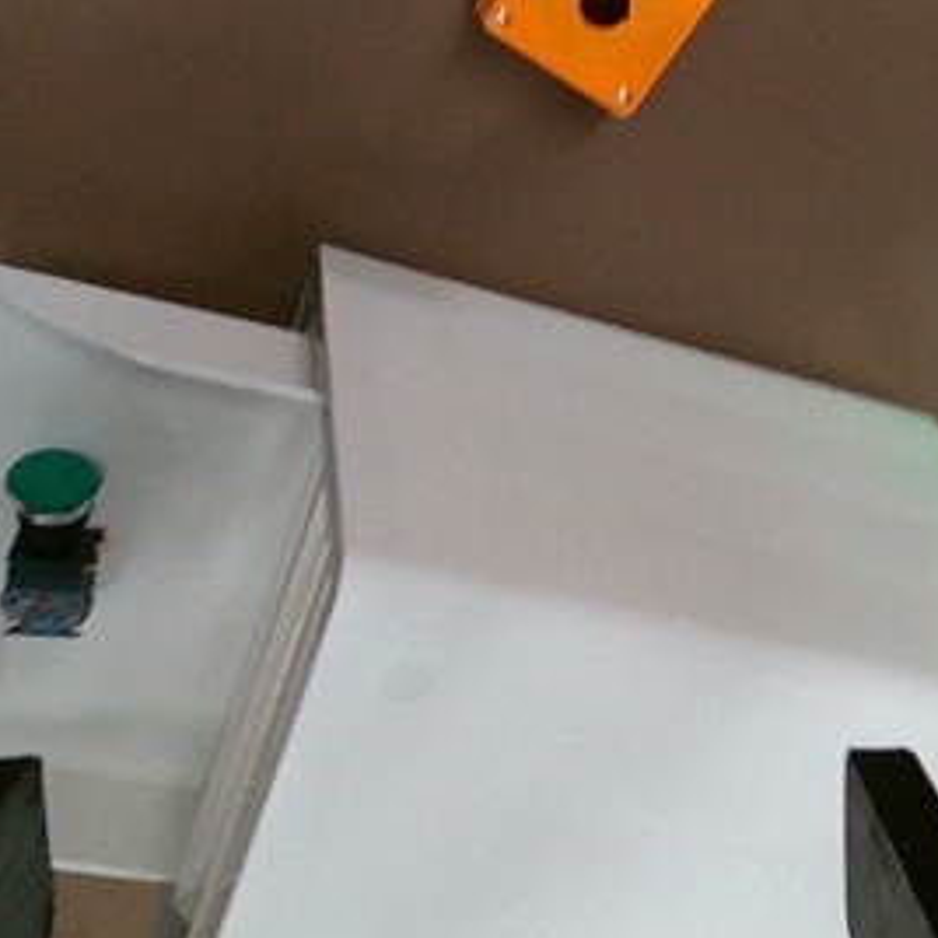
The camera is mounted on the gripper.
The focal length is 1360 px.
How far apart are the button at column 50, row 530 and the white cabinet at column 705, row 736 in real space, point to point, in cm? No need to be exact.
30 centimeters
